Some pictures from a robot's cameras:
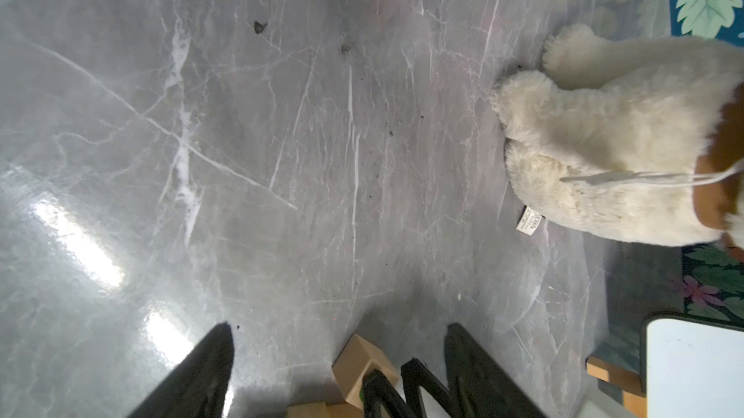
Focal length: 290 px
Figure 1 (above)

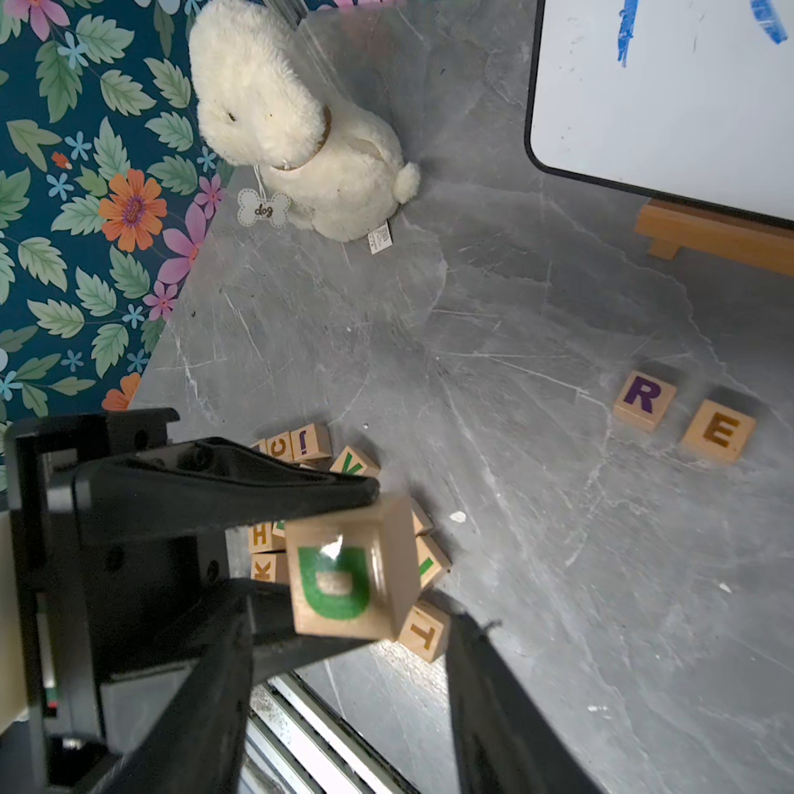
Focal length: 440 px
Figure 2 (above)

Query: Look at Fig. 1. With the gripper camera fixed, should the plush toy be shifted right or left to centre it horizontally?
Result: Left.
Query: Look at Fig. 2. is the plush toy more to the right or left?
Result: Left.
